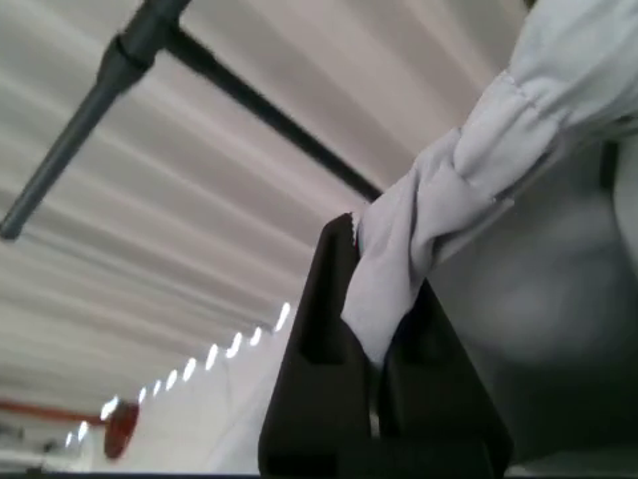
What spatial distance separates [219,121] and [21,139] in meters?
0.54

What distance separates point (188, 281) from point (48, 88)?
835 mm

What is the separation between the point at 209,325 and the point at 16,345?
2.910ft

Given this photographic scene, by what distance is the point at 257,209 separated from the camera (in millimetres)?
1431

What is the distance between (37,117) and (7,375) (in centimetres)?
170.1

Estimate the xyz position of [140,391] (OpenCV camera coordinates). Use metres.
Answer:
(-1.023, 0.874, 2.469)

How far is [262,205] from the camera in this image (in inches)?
56.11

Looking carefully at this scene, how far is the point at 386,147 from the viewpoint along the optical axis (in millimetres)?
1290

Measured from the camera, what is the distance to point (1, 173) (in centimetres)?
125.2

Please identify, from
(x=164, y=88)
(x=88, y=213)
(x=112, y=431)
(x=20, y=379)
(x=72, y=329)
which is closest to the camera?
(x=164, y=88)

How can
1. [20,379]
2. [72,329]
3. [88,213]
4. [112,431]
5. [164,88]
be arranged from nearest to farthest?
[164,88]
[88,213]
[72,329]
[20,379]
[112,431]

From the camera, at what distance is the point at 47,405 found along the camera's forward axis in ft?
8.23

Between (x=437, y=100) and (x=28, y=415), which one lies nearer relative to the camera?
(x=437, y=100)

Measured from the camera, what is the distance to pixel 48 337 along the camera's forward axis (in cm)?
192.4

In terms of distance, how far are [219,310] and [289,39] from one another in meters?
1.19

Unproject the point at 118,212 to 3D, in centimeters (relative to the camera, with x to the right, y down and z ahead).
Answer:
(-64.4, -8.8, 139.3)

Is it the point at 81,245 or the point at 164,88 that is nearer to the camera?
the point at 164,88

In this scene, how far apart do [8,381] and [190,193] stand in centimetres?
175.8

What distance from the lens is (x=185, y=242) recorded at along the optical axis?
59.88 inches

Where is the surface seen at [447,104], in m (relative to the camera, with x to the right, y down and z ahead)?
(0.354, -0.372, 1.191)

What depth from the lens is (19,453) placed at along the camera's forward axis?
2.74 metres

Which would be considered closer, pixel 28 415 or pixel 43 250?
pixel 43 250

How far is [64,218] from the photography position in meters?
1.40
